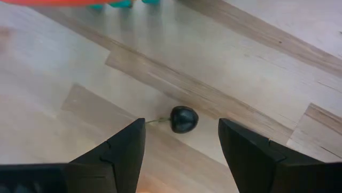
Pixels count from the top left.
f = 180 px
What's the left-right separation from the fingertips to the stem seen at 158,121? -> 0.021 metres left
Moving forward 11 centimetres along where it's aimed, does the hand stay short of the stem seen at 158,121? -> no
